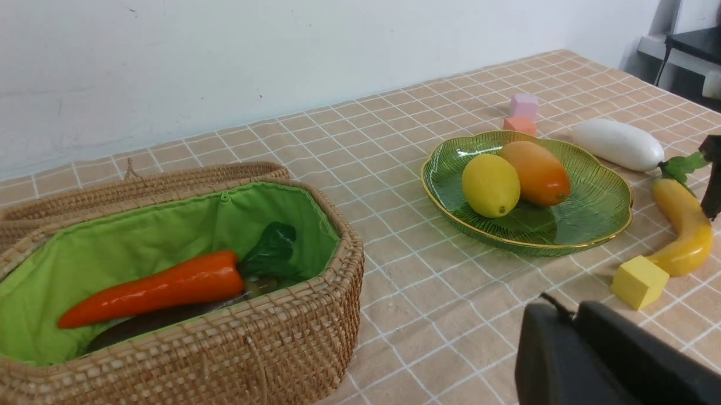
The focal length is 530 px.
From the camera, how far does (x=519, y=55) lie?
1.05m

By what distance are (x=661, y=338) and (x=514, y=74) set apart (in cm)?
62.2

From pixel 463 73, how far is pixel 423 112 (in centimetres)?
18.8

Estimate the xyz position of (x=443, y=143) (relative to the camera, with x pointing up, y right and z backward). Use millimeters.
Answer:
(76, 108, -686)

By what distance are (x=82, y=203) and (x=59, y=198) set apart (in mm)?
23

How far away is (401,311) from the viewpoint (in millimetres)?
506

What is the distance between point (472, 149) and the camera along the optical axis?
2.288ft

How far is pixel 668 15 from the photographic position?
1235 mm

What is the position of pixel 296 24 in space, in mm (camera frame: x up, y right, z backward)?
(258, -93, -770)

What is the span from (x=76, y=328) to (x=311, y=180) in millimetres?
332

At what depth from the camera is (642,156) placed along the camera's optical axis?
0.70 m

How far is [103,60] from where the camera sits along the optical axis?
0.67 meters

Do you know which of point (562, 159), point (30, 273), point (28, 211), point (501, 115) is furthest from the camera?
point (501, 115)

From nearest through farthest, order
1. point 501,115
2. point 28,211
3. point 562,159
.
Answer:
1. point 28,211
2. point 562,159
3. point 501,115

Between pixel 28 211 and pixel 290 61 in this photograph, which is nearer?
pixel 28 211

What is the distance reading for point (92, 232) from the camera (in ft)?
1.38

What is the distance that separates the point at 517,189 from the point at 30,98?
59.2 cm

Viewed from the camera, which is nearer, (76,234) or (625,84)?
(76,234)

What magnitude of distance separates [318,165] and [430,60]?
0.35 meters

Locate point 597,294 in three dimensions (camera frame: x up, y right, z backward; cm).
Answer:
(-9.3, 23.8, -53.2)

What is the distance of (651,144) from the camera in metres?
0.70

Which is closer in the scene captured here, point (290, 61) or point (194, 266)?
point (194, 266)

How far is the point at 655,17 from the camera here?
1214mm
